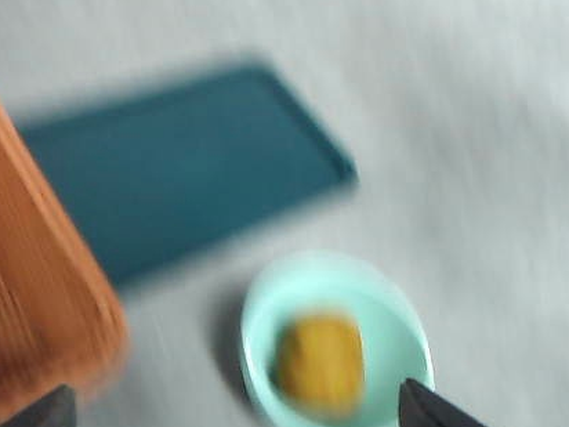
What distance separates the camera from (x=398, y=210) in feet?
1.75

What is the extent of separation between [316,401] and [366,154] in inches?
9.89

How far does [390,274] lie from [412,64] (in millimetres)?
263

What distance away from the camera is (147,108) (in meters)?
0.50

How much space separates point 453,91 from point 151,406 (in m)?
0.45

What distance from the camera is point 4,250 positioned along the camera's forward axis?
0.37 m

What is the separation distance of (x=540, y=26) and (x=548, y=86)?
0.11 m

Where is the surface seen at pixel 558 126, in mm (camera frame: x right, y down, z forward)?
(282, -89, 680)

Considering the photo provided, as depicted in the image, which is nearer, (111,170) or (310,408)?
(310,408)

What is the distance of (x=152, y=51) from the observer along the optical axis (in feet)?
1.79

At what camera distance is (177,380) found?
15.20 inches

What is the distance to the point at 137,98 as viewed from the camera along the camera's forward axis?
50.8 cm

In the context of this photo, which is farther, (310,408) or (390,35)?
(390,35)

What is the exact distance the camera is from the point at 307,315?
0.40 meters

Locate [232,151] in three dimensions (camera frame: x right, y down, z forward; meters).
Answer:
(-0.042, -0.050, 0.506)

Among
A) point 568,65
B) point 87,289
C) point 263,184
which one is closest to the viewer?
point 87,289

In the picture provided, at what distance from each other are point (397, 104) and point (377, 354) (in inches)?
11.03

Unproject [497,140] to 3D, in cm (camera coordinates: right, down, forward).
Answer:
(20.6, -7.0, 63.2)

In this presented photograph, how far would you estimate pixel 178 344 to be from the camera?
1.311 ft

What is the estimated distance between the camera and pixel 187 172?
1.566ft

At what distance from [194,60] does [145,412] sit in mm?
318

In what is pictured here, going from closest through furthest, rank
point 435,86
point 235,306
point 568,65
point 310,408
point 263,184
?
point 310,408 < point 235,306 < point 263,184 < point 435,86 < point 568,65

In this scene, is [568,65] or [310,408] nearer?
[310,408]
